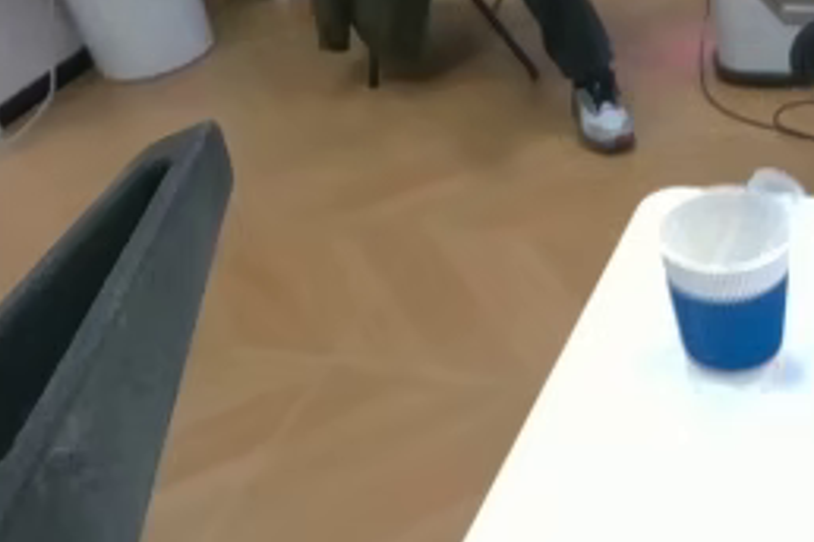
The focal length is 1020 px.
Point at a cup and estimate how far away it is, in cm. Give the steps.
Position in the image: (730, 225)
Edge pixels: (713, 370), (732, 191)
Size in the image = sqrt((732 - 713)^2 + (370 - 191)^2) = 180 px
True size ≈ 10.3 cm
Depth = focal length * true size / size in the image = 1020 * 10.3 / 180 = 58.4 cm
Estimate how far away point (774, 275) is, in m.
0.543
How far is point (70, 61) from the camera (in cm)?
301.9
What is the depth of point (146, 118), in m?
2.720
